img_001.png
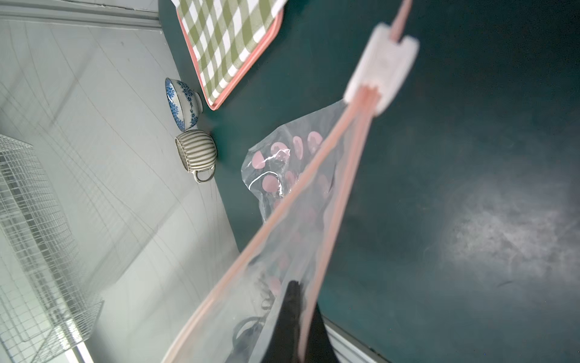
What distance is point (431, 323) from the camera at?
Point (431, 323) lies at roughly 0.204 m from the camera.
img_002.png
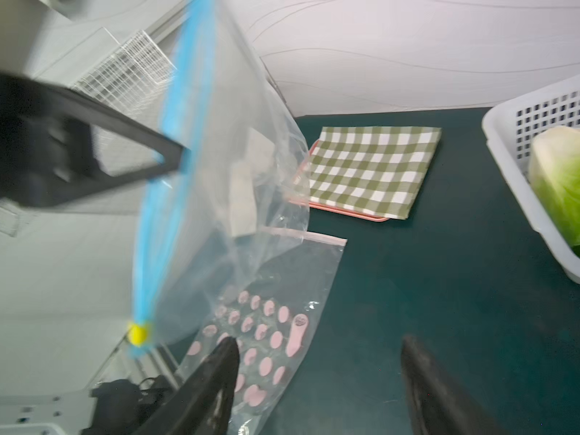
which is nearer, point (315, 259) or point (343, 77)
In the comparison between point (315, 259) and point (343, 77), the closer to the camera is point (315, 259).
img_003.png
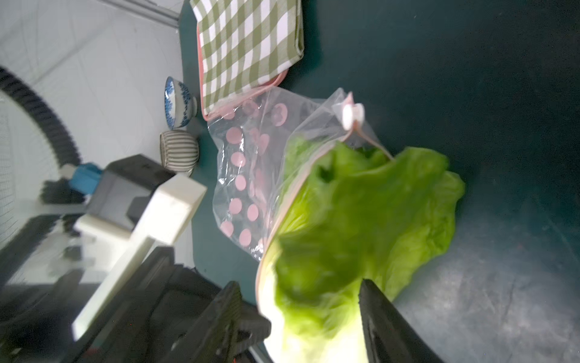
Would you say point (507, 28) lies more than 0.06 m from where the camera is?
yep
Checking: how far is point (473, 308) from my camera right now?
The z-distance from the camera to point (473, 308) is 0.141 m.
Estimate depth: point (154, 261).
In this image, the depth of point (154, 261) is roughly 0.122 m.
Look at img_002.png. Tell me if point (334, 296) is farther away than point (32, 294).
nope
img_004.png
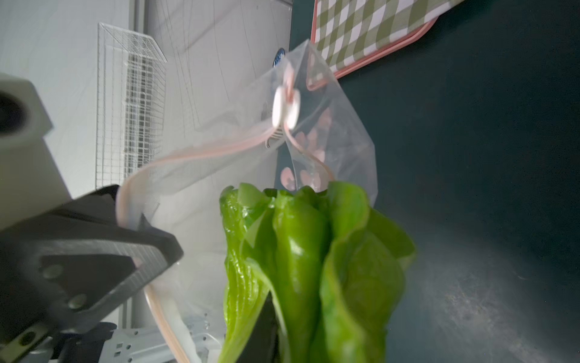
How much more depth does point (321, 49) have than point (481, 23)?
The front-to-back separation from point (481, 23) back to point (321, 49) is 0.234 m.
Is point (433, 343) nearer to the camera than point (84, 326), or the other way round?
Of point (84, 326) and point (433, 343), the shallower in depth is point (84, 326).
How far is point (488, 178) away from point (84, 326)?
distance from point (488, 178) to point (84, 326) is roughly 0.305 m
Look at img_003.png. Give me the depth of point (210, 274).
The distance between the lens and point (210, 274) is 0.528 m.
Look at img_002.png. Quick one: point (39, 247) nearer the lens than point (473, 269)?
nope
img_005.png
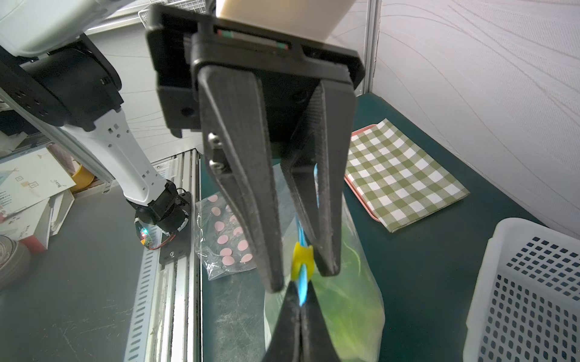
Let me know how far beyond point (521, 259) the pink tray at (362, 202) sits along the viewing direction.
The camera's distance to the pink tray at (362, 202) is greater than its distance to point (521, 259) by 0.176 m.
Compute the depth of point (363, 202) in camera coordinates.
Point (363, 202) appears at a camera distance of 0.519 m.
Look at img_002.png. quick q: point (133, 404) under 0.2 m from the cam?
nope
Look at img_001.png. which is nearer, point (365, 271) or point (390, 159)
Between point (390, 159) and point (365, 271), the nearer to the camera turns out to be point (390, 159).
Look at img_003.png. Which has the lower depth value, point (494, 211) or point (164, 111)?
Of the two, point (494, 211) and point (164, 111), the one nearest the camera is point (494, 211).
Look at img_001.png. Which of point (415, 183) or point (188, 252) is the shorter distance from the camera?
Point (415, 183) and point (188, 252) differ in depth, and the closer of them is point (415, 183).
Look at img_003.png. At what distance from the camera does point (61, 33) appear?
Measured from the camera, point (61, 33) is 0.471 m away.
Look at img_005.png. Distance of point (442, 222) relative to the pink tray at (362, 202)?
Between the pink tray at (362, 202) and point (442, 222), the distance is 0.176 m.
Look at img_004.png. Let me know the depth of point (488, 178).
The camera's distance to point (488, 178) comes out to 0.174 m.
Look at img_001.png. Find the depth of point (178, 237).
From where the picture was taken, point (178, 237) is about 0.607 m away.
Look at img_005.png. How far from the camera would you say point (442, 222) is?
Point (442, 222) is at a depth of 0.467 m.
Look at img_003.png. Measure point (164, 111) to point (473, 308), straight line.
The actual distance between point (164, 111) and point (473, 308) is close to 0.753 m.
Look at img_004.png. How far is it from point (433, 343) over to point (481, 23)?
The vector from point (433, 343) to point (481, 23) has a length of 0.289 m.
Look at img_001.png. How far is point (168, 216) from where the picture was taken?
The z-distance from the camera to point (168, 216) is 0.595 m.
